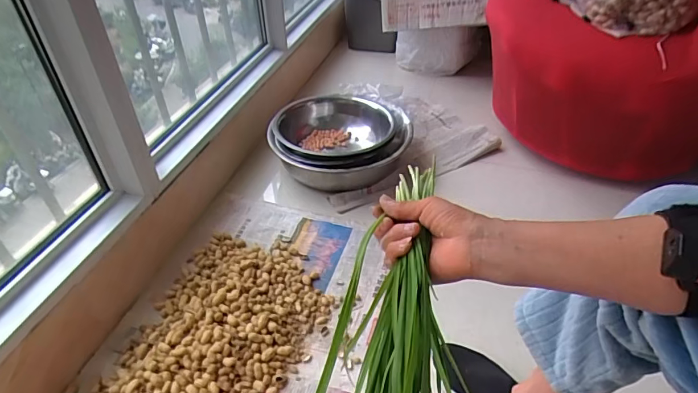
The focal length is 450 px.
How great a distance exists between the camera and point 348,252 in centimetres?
101.1

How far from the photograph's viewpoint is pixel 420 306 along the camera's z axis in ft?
1.205

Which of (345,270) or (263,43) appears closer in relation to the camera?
(345,270)

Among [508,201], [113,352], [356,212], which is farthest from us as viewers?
[508,201]

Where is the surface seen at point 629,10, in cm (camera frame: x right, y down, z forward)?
(59.3, -39.3, 94.1)

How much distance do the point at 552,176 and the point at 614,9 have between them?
1.468 feet

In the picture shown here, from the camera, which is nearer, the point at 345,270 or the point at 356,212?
the point at 345,270

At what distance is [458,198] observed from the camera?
1.239 metres

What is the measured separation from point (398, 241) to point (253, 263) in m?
0.606

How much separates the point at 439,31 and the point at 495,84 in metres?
0.483

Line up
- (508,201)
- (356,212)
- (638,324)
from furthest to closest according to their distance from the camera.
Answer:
(508,201)
(356,212)
(638,324)

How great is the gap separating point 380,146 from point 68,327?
74.7 cm

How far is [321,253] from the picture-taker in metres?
1.005

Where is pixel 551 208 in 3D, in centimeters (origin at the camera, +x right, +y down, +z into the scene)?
(56.0, 3.2, 122.9)

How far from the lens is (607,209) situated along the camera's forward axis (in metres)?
1.193

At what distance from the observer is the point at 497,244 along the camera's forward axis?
36.8cm

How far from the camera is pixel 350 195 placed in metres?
1.138

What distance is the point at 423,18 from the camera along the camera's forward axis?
1581mm

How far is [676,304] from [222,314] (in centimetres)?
70.7

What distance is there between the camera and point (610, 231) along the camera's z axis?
1.157ft

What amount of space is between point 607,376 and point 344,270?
1.858ft

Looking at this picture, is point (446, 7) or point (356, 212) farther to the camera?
point (446, 7)

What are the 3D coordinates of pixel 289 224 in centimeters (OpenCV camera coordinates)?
(-14.5, 6.9, 108.4)
